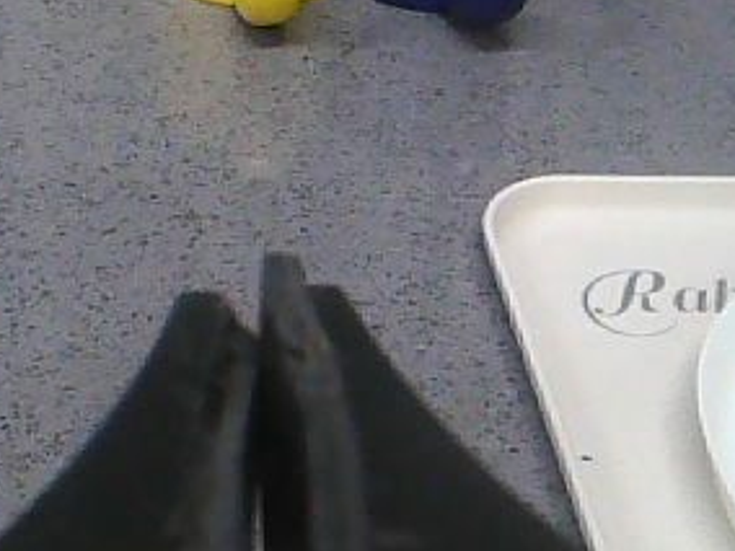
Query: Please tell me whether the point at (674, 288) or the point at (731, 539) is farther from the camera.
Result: The point at (674, 288).
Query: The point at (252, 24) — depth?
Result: 0.560 m.
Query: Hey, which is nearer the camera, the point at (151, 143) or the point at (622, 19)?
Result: The point at (151, 143).
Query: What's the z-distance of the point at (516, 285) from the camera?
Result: 0.427 m.
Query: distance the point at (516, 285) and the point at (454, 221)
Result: 0.041 m.
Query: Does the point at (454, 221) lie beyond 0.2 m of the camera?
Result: Yes.
